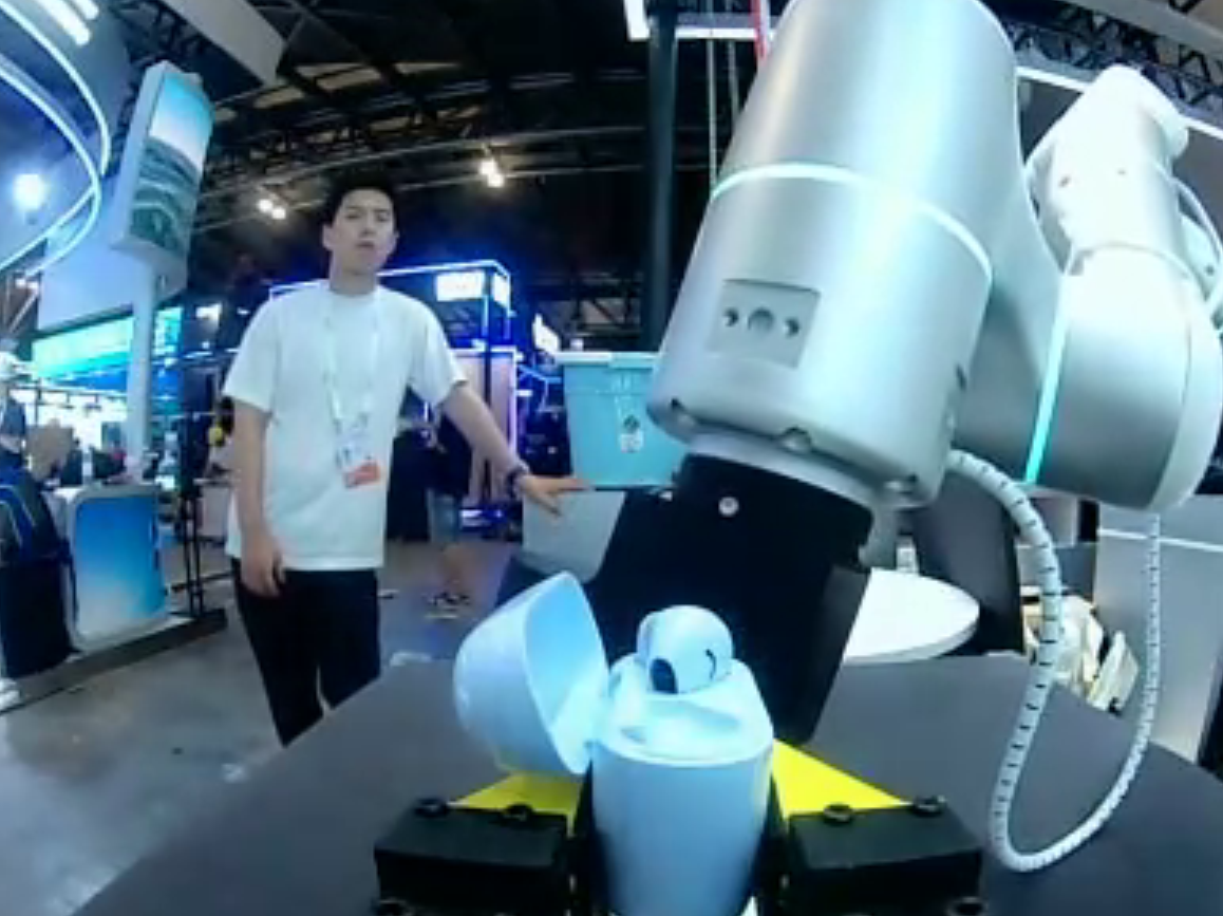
**Looking at the picture, what's the actual width of the earbud in mm? Return JSON.**
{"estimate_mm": 14}

